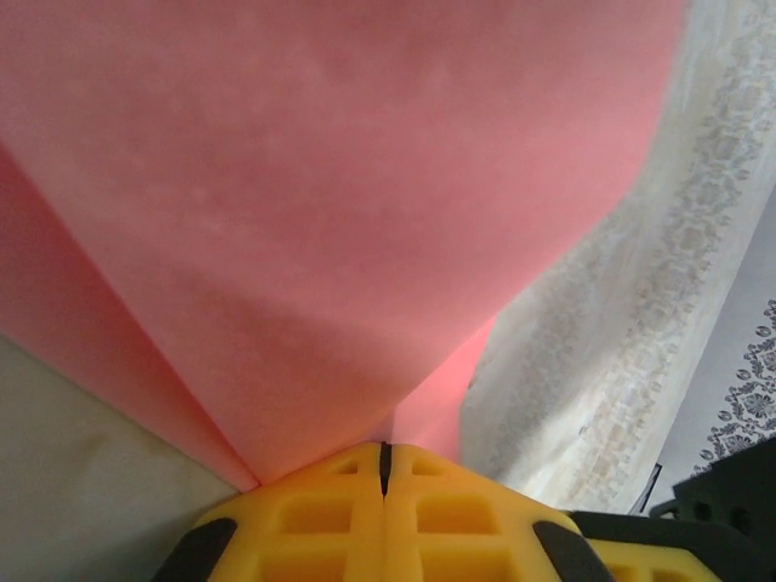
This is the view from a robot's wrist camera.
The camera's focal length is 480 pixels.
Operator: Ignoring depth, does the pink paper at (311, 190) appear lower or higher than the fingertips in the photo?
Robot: higher
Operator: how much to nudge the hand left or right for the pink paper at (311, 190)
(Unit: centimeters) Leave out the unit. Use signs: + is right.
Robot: -1.0
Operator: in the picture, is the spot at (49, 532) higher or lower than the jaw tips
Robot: lower
